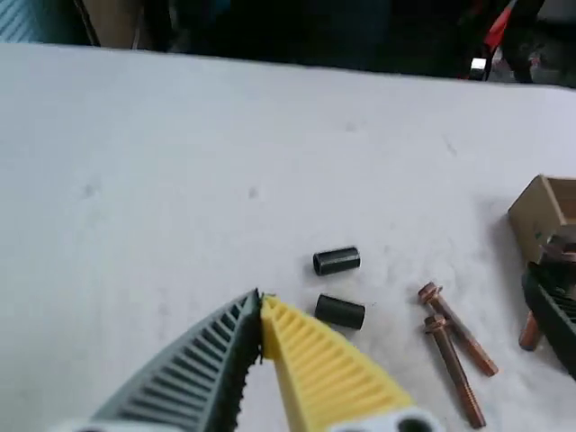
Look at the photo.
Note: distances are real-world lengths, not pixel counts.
Between the point at column 370, row 16 and the point at column 284, row 252, the distance is 39.6 cm.
Looking through the camera, the point at column 284, row 252 is about 30.9 cm away.
The point at column 370, row 16 and the point at column 14, row 277 differ in depth, and the closer of them is the point at column 14, row 277.
Checking the point at column 189, row 269 against the point at column 292, row 81, the farther from the camera turns out to be the point at column 292, row 81.
The camera sees the point at column 142, row 308 at a depth of 27.8 cm.
The segment joining the point at column 142, row 308 and the point at column 292, row 81 has a length of 27.0 cm.
